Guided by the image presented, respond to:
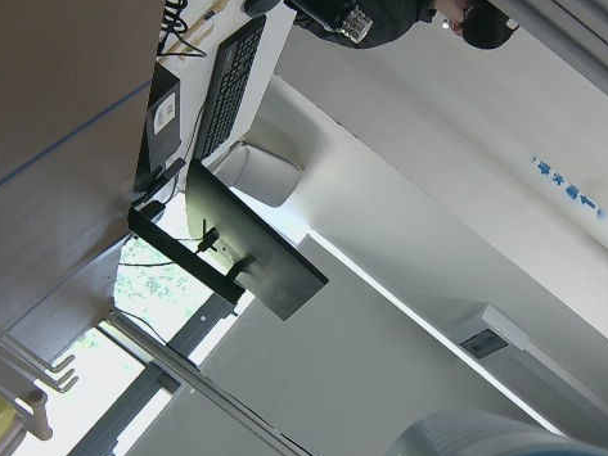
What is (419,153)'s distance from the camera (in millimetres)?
2448

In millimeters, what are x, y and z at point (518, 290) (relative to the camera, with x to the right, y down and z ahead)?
(898, 263, 2442)

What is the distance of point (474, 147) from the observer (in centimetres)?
253.0

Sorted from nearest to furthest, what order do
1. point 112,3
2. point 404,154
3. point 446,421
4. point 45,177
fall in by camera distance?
point 446,421, point 112,3, point 45,177, point 404,154

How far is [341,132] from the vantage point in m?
2.428

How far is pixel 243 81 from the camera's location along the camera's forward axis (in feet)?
4.622

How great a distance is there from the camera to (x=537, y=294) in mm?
2397

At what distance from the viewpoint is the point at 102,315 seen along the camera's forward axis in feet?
4.550

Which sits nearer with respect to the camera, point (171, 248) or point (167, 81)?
point (167, 81)

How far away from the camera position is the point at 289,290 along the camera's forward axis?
118.8 cm

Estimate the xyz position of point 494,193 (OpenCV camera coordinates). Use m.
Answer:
(0.797, -0.146, 2.465)

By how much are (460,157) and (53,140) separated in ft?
6.756

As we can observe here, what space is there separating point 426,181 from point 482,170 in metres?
0.286

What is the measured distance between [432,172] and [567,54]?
79.51 inches

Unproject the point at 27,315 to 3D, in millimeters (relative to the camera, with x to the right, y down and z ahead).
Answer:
(-439, 140, 979)

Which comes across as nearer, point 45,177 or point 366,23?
point 45,177

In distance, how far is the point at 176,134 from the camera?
111.4 cm

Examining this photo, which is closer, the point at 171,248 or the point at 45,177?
the point at 45,177

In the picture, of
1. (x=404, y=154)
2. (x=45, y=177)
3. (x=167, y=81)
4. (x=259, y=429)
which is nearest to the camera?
(x=45, y=177)

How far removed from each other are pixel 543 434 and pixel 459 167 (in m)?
2.387

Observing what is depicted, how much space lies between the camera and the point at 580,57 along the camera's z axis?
43.4 cm

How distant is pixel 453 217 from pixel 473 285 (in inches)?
15.15

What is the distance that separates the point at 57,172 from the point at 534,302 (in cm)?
214.7
